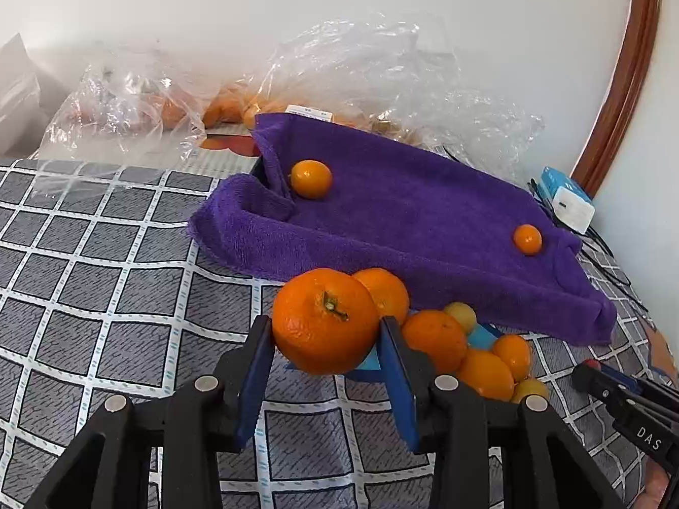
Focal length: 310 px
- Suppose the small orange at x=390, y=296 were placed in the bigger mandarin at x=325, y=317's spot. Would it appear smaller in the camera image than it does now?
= no
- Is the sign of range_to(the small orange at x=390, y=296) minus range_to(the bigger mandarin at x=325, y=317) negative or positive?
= positive
